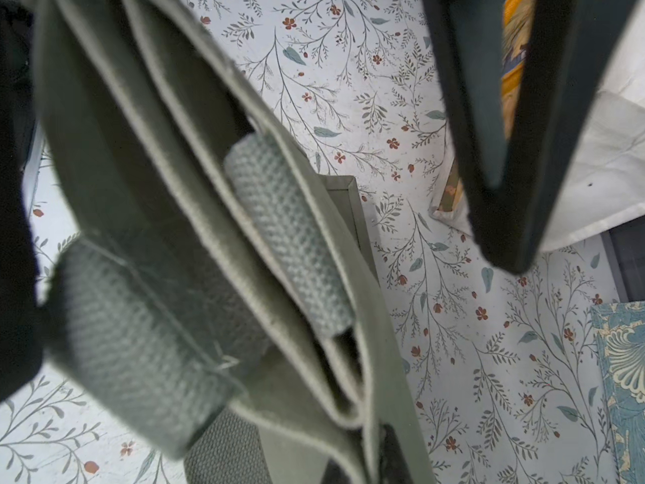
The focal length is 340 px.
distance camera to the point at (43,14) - 75 mm
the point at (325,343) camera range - 85 mm
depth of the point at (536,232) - 71 mm
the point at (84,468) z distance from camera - 302 mm
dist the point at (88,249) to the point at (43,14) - 43 mm
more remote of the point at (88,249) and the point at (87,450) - The point at (87,450)
